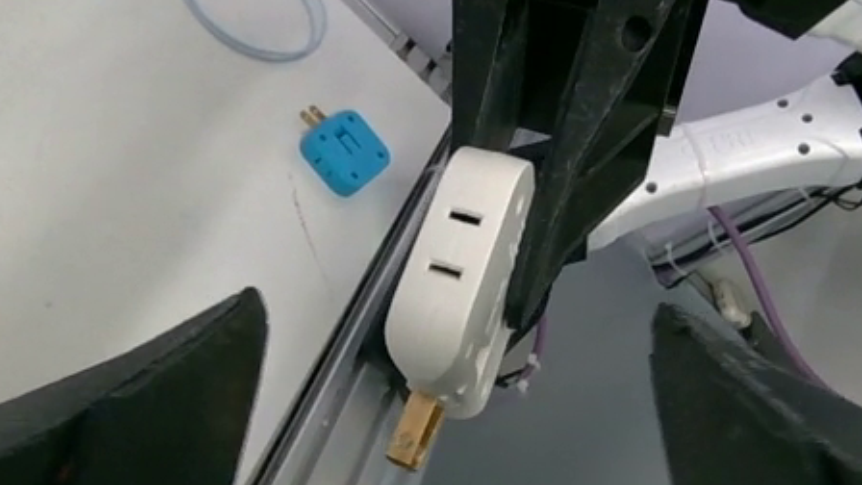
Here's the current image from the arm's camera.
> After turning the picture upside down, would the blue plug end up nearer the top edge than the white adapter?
no
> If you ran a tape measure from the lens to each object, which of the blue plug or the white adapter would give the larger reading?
the blue plug
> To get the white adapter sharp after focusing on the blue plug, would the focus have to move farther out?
no
